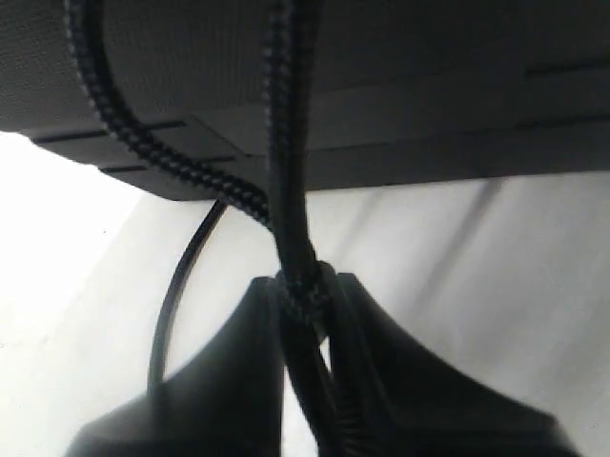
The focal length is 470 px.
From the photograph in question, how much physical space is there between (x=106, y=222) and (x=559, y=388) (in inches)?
10.36

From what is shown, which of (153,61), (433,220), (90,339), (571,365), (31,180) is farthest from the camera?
(31,180)

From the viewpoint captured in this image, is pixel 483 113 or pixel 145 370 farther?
pixel 145 370

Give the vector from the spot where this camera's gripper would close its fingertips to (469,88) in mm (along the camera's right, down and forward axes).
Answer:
(45, -65, 13)

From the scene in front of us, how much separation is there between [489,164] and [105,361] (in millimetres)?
231

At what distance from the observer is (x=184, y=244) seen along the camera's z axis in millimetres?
276

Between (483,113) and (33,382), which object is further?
(33,382)

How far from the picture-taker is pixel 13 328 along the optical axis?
304 millimetres

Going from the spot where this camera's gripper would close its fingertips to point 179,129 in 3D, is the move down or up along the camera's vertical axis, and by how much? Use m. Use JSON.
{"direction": "up", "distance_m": 0.059}

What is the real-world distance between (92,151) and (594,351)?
8.57 inches

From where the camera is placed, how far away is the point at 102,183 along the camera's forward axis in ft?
1.03

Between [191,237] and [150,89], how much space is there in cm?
15.0

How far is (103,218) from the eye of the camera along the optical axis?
305 millimetres

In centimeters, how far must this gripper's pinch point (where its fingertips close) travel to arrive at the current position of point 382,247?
12.0

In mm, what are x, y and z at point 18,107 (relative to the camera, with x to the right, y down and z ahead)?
(-91, -32, 152)

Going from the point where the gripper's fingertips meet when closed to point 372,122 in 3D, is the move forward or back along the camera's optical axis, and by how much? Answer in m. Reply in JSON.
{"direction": "forward", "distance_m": 0.037}

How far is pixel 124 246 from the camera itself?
0.29 metres

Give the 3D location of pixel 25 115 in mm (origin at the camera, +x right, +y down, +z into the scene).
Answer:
(-92, -31, 158)

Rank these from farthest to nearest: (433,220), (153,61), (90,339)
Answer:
(90,339) > (433,220) > (153,61)

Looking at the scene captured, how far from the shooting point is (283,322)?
10.8cm

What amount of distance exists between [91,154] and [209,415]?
0.539 feet

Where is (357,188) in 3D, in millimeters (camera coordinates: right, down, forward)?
(29, -10, 247)

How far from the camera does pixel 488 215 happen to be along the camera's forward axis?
0.22m

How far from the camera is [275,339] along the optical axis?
9.5 centimetres

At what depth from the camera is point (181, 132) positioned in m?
0.17

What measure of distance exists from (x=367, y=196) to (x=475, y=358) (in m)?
0.09

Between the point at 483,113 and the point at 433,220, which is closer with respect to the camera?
the point at 483,113
